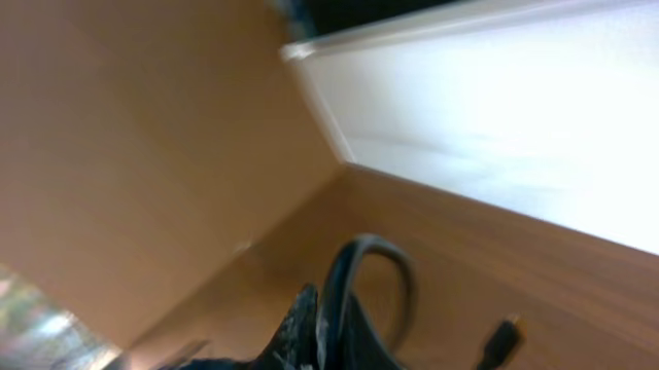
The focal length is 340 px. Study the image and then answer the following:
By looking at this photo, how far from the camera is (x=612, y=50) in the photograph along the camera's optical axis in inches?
14.55

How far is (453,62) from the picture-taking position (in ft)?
1.771

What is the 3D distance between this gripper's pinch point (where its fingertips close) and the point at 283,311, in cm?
66.5

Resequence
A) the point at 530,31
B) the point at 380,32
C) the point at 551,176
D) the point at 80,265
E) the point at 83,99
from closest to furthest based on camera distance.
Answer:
the point at 530,31 < the point at 551,176 < the point at 380,32 < the point at 83,99 < the point at 80,265

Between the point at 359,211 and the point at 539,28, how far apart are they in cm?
55.6

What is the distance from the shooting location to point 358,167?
104.6cm

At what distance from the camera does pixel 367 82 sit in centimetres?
75.5

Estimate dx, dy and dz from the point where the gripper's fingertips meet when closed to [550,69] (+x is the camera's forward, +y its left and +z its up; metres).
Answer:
(0.337, -0.292, 0.184)

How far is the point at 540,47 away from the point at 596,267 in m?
0.338

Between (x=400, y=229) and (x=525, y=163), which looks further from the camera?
(x=400, y=229)

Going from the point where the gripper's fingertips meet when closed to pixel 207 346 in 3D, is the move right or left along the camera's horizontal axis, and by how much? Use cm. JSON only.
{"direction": "left", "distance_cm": 26.0}

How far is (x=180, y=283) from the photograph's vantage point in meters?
0.891

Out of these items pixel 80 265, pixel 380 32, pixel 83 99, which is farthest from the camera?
pixel 80 265

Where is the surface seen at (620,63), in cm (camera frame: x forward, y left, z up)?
(37.1, -32.9, 13.5)

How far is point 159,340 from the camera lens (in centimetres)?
81.1

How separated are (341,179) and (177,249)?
0.500 m

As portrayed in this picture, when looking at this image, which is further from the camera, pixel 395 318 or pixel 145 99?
pixel 145 99

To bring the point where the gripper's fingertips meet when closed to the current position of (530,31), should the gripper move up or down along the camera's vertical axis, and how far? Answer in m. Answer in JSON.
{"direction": "up", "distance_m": 0.229}

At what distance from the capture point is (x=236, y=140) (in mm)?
890

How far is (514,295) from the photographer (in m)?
0.521

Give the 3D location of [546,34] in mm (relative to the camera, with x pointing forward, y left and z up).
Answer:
(409, -271, 185)

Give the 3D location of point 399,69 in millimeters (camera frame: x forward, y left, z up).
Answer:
(649, -141, 222)

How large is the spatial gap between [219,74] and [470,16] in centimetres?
59.5

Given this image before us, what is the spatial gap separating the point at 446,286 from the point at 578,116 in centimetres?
33.2

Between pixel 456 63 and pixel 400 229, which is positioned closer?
pixel 456 63

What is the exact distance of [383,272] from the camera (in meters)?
0.674

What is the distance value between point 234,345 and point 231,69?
0.649m
